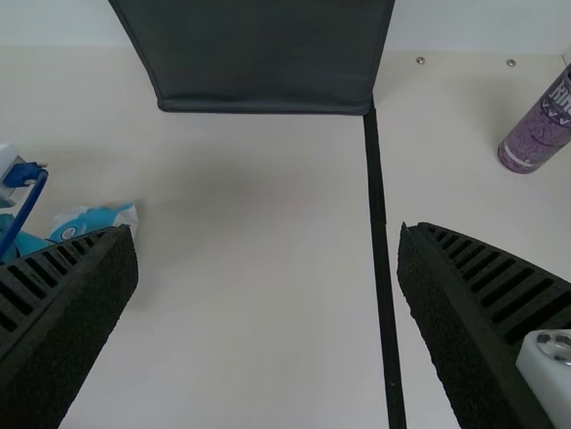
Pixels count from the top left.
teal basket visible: no
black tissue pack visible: no
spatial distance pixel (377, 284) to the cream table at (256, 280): 13.8 centimeters
